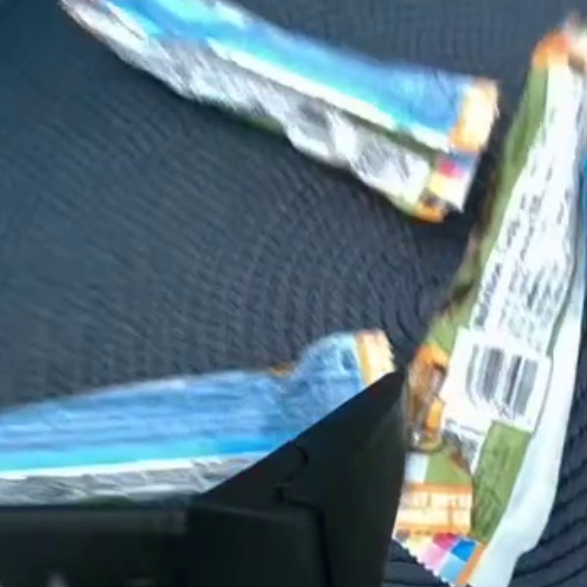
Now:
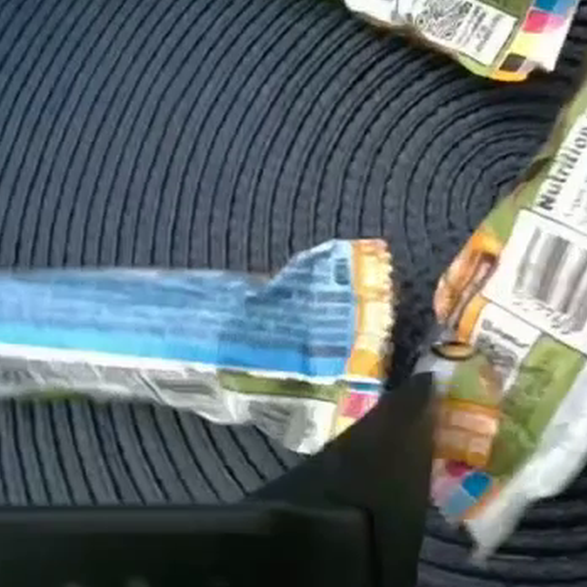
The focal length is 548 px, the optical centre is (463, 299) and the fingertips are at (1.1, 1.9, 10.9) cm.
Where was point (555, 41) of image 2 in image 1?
[463, 187]
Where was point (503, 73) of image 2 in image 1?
[426, 212]
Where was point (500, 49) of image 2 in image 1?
[421, 191]
